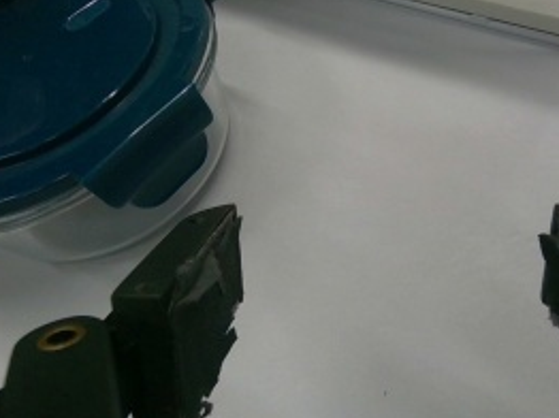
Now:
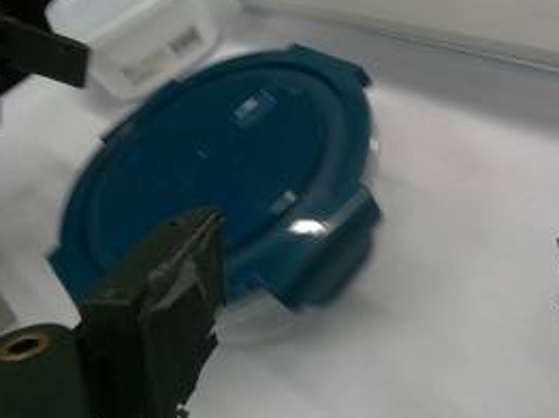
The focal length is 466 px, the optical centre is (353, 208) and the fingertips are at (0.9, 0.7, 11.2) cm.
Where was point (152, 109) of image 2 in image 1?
out of view
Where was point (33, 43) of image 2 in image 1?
out of view
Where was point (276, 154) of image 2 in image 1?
[104, 56]
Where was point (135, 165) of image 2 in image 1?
out of view
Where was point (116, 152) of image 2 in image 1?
out of view
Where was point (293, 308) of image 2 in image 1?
[112, 203]
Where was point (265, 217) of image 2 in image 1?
[87, 116]
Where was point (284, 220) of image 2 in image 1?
[107, 118]
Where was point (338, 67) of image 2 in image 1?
out of view
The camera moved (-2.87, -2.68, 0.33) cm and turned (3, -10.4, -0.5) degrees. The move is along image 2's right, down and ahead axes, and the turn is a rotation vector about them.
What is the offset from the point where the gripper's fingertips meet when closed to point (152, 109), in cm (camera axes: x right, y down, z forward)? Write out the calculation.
Match in image 1: out of view, so can't triangulate
Estimated depth ≈ 23.6 cm
Right of the camera = (x − centre x) × depth / focal length = (152 − 353) × 23.6 / 466 = -10.2 cm
Down from the camera = (y − centre y) × depth / focal length = (109 − 208) × 23.6 / 466 = -5.0 cm
Offset = (right, down, depth) − fingertips = (-10.2, -5.0, 23.6) − (0.9, 0.7, 11.2) = (-11.1, -5.7, 12.4) cm
If I closed now, would that point be between the fingertips? no
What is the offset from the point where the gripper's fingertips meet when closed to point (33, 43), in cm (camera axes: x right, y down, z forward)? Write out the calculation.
Match in image 1: out of view, so can't triangulate
Estimated depth ≈ 24.2 cm
Right of the camera ≈ -16.8 cm
Down from the camera ≈ -8.7 cm
Offset = (right, down, depth) − fingertips = (-16.8, -8.7, 24.2) − (0.9, 0.7, 11.2) = (-17.7, -9.4, 13.0) cm
If I closed now, would that point be between the fingertips? no
